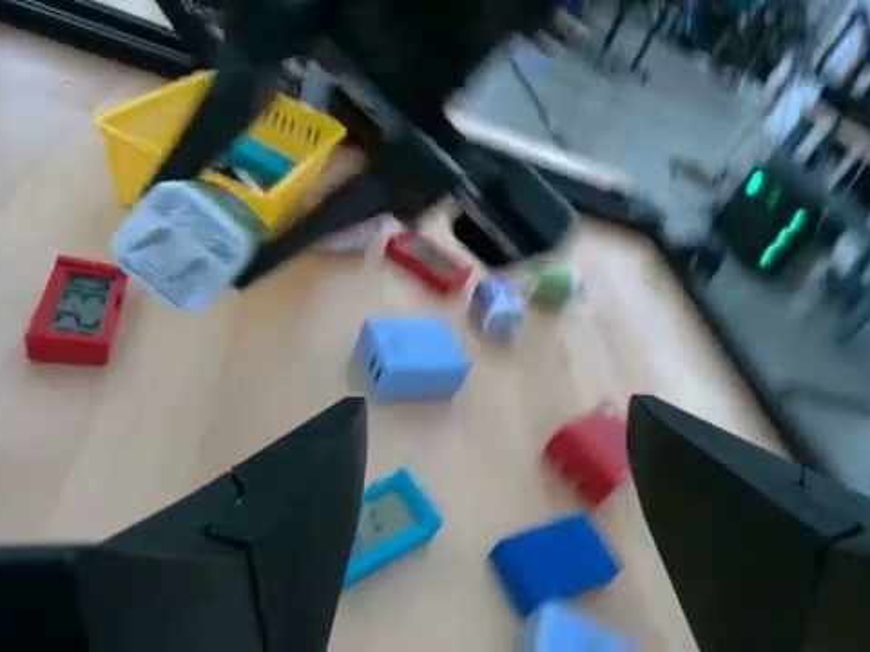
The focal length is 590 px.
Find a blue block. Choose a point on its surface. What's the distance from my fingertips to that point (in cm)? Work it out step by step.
Where the fingertips would meet: at (505, 422), depth: about 10.9 cm
Blue block: at (553, 562), depth: about 28.7 cm
Ahead = object depth - fingertip depth = 28.7 - 10.9 = 17.8 cm
Right of the fingertips: about 4.1 cm
Down from the fingertips: about 9.9 cm
Straight-line distance = sqrt(ahead^2 + right^2 + down^2) = sqrt(17.8^2 + 4.1^2 + 9.9^2) = 20.8 cm
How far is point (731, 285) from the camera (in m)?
3.09
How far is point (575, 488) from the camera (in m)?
0.35
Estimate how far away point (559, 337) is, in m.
0.47
